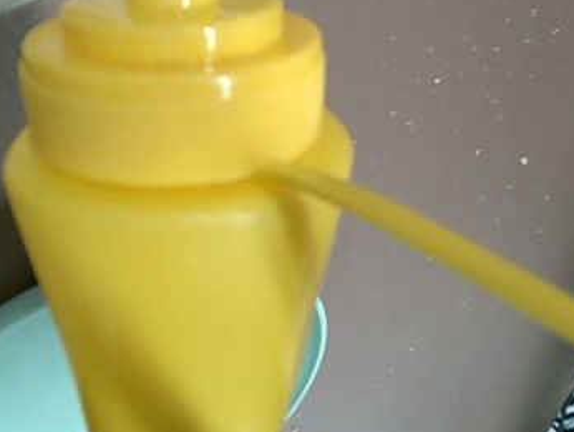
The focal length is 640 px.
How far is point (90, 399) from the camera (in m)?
0.088
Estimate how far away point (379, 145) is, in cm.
28.8
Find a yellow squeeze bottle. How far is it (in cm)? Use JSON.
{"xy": [175, 82], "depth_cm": 6.9}
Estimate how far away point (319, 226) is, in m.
0.082
